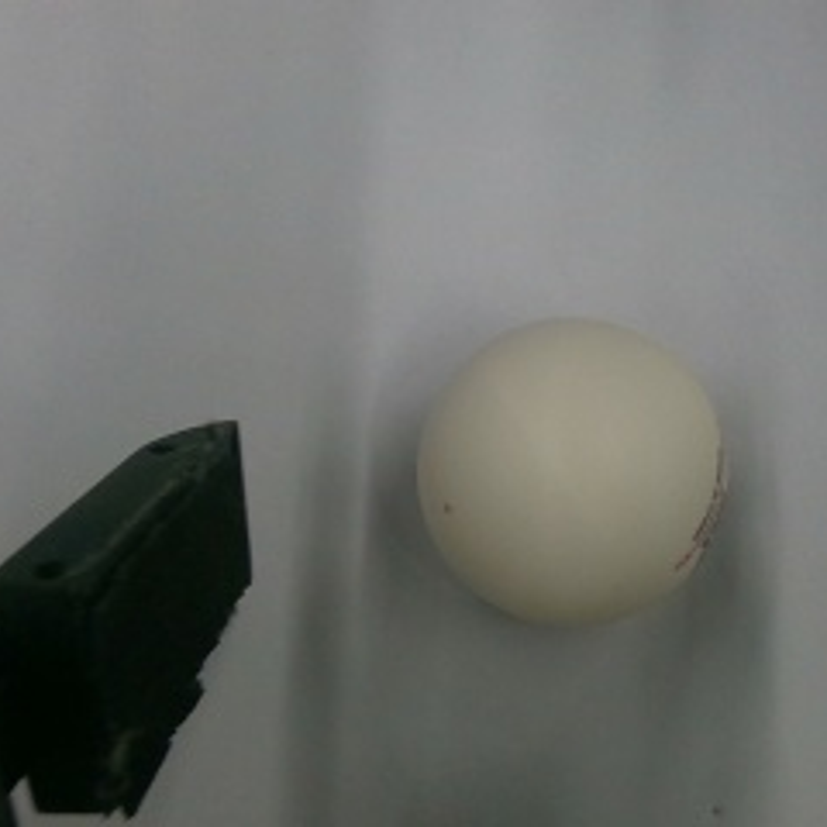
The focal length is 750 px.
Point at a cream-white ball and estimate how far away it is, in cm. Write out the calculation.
Location: (570, 470)
Endpoints: (418, 472), (721, 472)
Apparent size = 721 - 418 = 303 px
True size ≈ 3.7 cm
Depth = focal length * true size / apparent size = 750 * 3.7 / 303 = 9.2 cm
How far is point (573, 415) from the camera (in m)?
0.086
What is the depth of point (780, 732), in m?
0.121
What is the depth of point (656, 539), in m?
0.088
